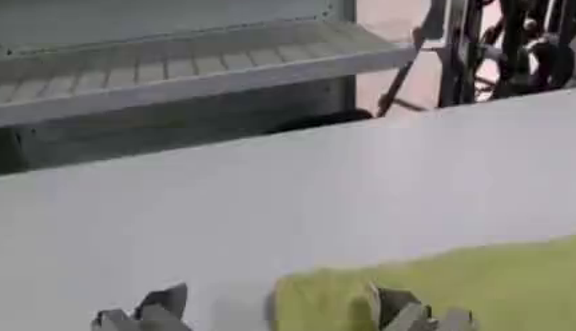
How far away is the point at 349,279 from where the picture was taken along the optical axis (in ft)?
0.79

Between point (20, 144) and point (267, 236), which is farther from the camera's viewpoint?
point (20, 144)

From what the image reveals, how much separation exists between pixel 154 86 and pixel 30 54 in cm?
45.0

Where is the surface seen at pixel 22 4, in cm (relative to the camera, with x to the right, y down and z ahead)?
(-60.7, -36.8, 97.2)

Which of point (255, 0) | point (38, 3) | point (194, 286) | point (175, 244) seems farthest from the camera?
point (255, 0)

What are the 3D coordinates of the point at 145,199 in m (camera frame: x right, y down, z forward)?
(-0.106, 0.025, 0.319)

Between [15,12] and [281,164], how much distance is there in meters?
0.94

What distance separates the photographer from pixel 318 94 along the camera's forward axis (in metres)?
1.25

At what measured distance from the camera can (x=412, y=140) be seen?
0.39 meters

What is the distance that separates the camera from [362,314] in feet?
0.71

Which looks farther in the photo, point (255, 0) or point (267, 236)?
point (255, 0)

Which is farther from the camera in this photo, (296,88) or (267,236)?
(296,88)

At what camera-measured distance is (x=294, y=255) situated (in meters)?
0.26

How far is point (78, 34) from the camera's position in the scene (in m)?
1.03

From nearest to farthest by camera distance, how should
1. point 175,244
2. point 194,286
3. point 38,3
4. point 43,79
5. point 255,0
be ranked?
point 194,286 → point 175,244 → point 43,79 → point 38,3 → point 255,0

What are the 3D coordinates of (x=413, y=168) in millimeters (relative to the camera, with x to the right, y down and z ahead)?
(95, 3, 346)

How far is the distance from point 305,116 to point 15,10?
76.2 cm

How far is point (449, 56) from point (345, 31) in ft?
1.01

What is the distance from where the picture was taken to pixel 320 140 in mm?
399

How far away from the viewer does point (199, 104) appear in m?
1.16

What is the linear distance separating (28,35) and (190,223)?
95.7cm

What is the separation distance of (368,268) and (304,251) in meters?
0.04

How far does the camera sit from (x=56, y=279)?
0.24 m
